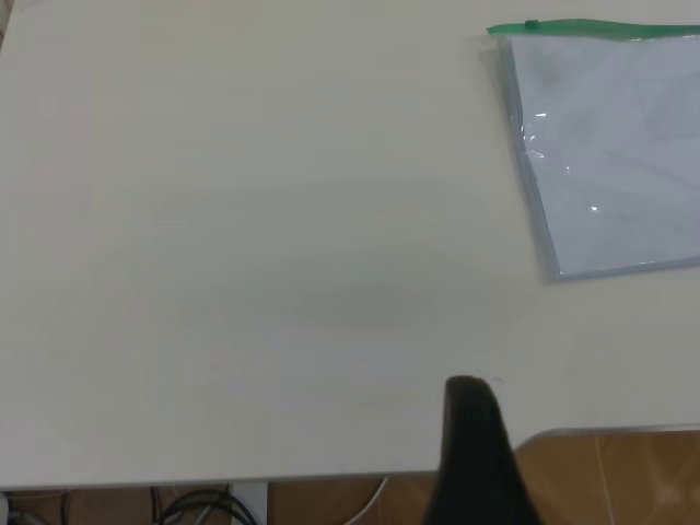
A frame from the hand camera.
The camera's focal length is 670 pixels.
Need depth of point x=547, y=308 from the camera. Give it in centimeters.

Maybe 50.3 centimetres.

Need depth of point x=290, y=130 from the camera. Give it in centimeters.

Maybe 57.5 centimetres.

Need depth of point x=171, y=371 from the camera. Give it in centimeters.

Maybe 48.4 centimetres.

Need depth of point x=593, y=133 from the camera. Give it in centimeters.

Maybe 56.8 centimetres.

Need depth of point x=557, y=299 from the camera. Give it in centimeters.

Maybe 50.7 centimetres.

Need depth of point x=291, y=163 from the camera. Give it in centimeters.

Maybe 56.1 centimetres.

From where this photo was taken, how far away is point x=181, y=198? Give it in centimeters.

Roughly 54.7 centimetres.

